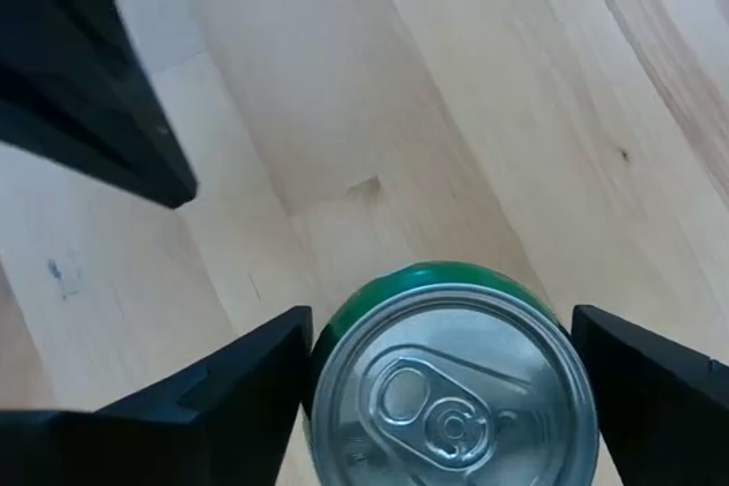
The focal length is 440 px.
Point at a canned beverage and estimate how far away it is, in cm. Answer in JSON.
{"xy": [451, 400], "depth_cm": 8.7}
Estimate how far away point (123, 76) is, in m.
0.12
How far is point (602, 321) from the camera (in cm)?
9.3
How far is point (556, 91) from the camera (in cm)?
21.2
